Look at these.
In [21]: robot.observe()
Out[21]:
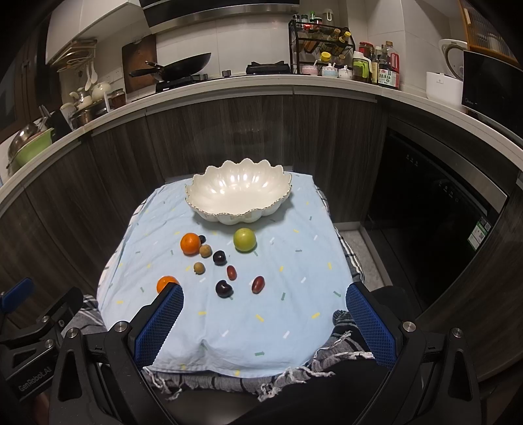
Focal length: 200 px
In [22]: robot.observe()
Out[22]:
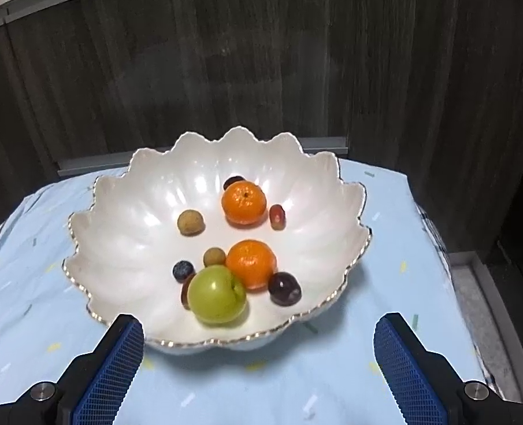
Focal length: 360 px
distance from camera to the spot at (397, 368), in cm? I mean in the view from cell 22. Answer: 9.2
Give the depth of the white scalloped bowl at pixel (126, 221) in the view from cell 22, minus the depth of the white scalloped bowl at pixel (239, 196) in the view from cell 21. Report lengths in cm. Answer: -20.0
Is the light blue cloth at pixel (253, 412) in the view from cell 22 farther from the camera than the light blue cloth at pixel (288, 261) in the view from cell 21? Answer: nope
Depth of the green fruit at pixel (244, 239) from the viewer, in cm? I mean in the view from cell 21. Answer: 40.5
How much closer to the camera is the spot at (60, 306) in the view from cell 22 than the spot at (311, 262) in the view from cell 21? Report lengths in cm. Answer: 7.0
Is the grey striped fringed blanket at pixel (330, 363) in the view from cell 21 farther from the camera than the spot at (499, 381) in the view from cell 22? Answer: nope
